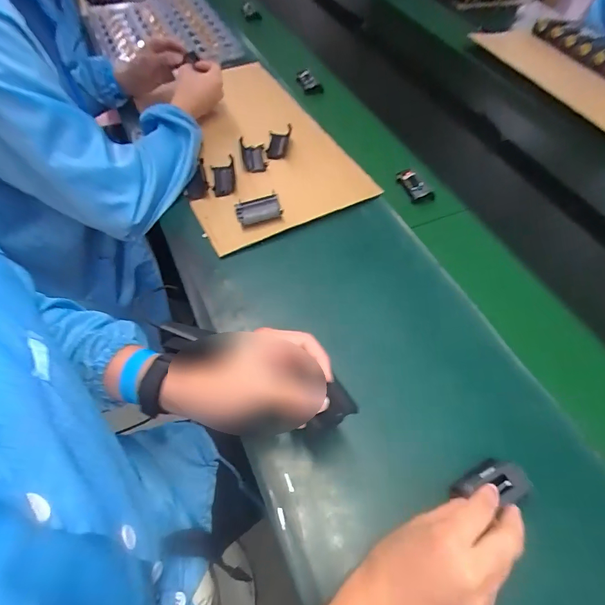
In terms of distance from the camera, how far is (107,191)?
54.4cm

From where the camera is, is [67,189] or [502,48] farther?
[502,48]

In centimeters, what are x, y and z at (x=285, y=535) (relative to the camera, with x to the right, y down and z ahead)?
(-1.7, 23.3, 38.1)

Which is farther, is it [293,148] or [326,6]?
[326,6]

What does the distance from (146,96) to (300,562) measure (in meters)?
0.958

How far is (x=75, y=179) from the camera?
1.727 ft

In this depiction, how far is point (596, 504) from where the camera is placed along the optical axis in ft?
1.320

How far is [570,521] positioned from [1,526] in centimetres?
50.0

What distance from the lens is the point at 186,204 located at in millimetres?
648

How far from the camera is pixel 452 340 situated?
49.1 centimetres

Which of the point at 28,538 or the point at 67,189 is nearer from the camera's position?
the point at 28,538

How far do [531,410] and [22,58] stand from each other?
2.459 feet

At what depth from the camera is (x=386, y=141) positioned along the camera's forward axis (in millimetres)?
889

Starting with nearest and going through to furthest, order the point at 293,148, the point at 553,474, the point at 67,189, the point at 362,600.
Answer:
the point at 362,600 → the point at 553,474 → the point at 67,189 → the point at 293,148

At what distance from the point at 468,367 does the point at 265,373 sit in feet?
0.866

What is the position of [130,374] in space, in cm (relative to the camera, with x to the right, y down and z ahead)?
(-17.8, 7.5, 39.5)

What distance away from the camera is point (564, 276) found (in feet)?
2.661

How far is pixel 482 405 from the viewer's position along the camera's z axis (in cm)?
46.0

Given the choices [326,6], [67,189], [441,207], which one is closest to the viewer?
[67,189]

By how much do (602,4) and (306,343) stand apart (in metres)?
1.698

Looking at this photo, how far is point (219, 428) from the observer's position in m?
0.402

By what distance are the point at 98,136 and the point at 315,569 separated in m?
0.599

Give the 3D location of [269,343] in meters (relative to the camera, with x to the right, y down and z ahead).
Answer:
(-0.033, 0.041, 0.386)
